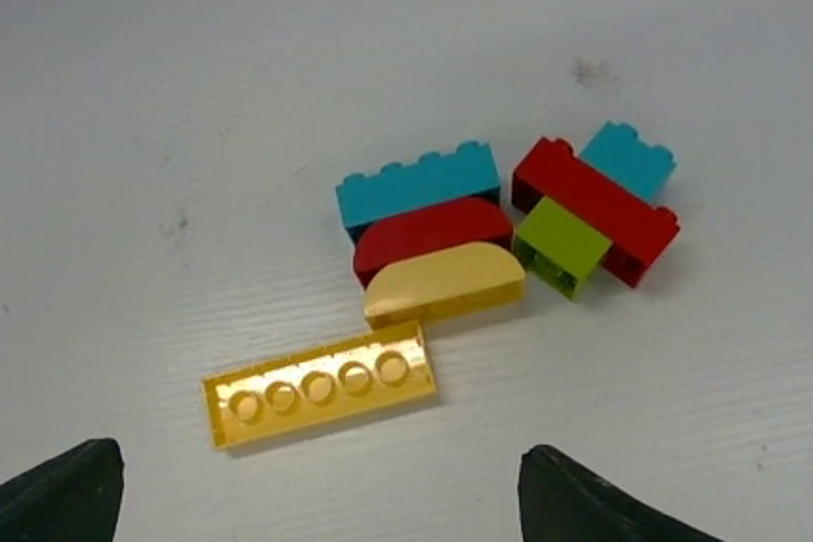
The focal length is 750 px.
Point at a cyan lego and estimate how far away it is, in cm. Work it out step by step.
Position in the image: (397, 189)
Edge pixels: (341, 209), (498, 168)
Apparent size = √((498 − 341)² + (209 − 168)²) = 162 px
Actual size ≈ 6.3 cm
Distance = focal length × actual size / apparent size = 750 × 6.3 / 162 = 29.2 cm
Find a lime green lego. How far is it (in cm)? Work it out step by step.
Position in the image: (560, 247)
Edge pixels: (524, 222), (590, 270)
Apparent size = √((590 − 524)² + (270 − 222)²) = 82 px
Actual size ≈ 3.1 cm
Distance = focal length × actual size / apparent size = 750 × 3.1 / 82 = 28.4 cm
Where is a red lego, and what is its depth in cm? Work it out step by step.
Position in the image: (640, 229)
Edge pixels: (523, 159), (658, 254)
Apparent size = √((658 − 523)² + (254 − 159)²) = 165 px
Actual size ≈ 6.2 cm
Distance = focal length × actual size / apparent size = 750 × 6.2 / 165 = 28.2 cm
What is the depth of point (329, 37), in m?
0.347
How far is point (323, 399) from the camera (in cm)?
30.4
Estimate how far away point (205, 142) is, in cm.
34.9
